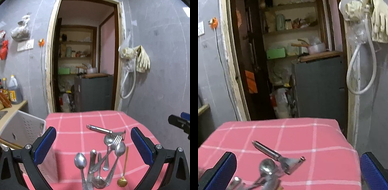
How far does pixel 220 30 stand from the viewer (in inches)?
29.18

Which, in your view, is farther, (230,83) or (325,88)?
(325,88)

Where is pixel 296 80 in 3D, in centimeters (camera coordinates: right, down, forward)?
(2.9, -11.6, 119.1)

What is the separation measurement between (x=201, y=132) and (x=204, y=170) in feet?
2.576

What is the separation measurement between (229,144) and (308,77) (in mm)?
883

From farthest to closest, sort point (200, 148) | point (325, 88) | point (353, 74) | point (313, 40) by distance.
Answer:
point (313, 40), point (325, 88), point (353, 74), point (200, 148)

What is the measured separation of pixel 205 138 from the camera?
0.965m

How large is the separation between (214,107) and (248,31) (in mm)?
1010

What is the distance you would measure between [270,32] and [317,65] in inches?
44.51

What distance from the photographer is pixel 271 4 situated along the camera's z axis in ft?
5.919

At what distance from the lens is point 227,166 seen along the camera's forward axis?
0.083 m

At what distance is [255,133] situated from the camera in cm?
45.3

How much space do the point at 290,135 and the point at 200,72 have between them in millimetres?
766

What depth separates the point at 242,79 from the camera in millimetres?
912

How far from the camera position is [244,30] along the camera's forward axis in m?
1.448

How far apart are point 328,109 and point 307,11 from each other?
1.502 metres

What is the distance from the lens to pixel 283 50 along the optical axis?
6.244ft

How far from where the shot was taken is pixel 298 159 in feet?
1.061

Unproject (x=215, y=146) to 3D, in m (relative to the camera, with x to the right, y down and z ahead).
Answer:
(-0.260, 0.166, 0.417)

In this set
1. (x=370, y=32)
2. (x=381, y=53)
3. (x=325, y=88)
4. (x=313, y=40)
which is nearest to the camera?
(x=370, y=32)

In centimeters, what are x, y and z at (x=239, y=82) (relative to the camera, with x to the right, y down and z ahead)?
(-33.5, -8.6, 88.2)

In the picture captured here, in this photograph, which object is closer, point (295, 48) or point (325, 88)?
point (325, 88)
